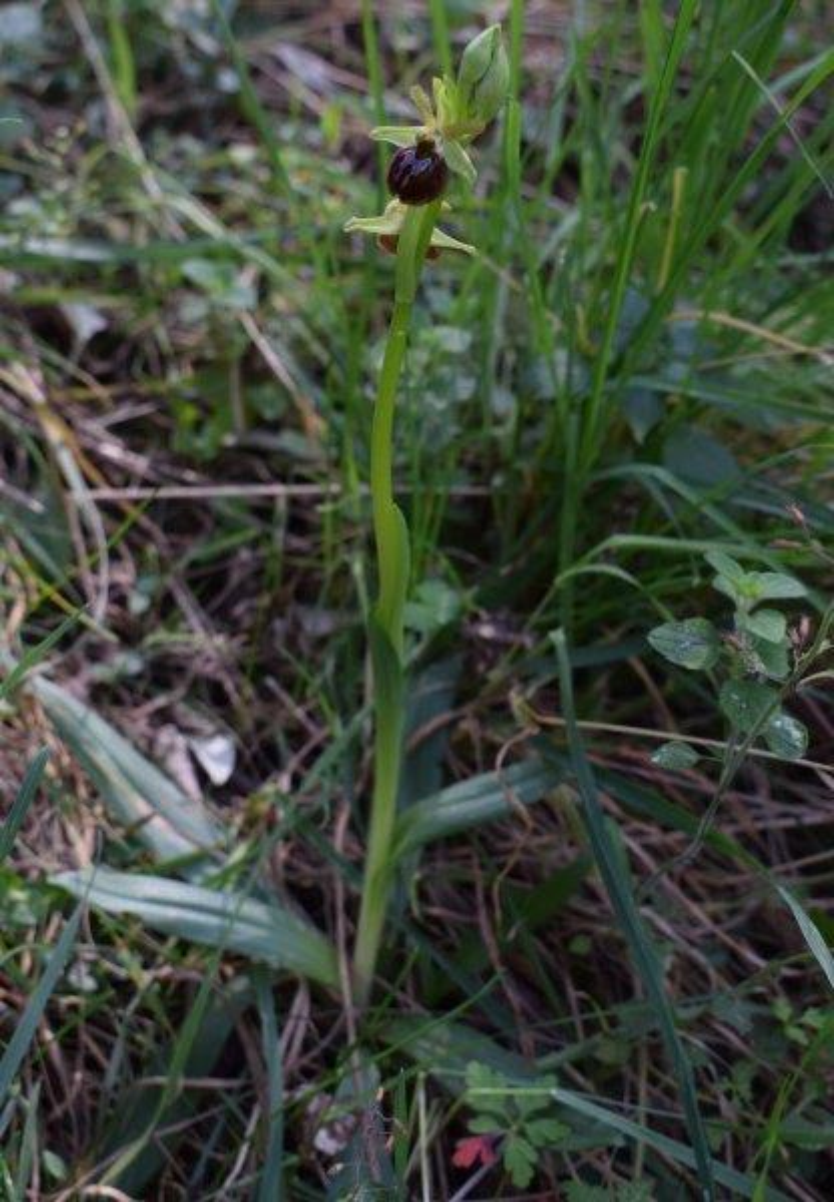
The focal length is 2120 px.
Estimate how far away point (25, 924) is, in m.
0.484
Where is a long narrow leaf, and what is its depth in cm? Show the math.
Location: (634, 924)
Endpoints: (554, 636), (714, 1196)
Apparent size = sqrt((714 - 554)^2 + (1196 - 636)^2) = 582 px
True size: about 12.3 cm
Depth = focal length * true size / apparent size = 2120 * 12.3 / 582 = 44.8 cm
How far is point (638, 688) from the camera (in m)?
0.560
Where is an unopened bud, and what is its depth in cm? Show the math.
Location: (484, 77)
Endpoints: (476, 123), (490, 27)
Apparent size = sqrt((490 - 476)^2 + (123 - 27)^2) = 97 px
True size: about 1.8 cm
Depth = focal length * true size / apparent size = 2120 * 1.8 / 97 = 39.3 cm
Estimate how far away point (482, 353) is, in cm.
56.7
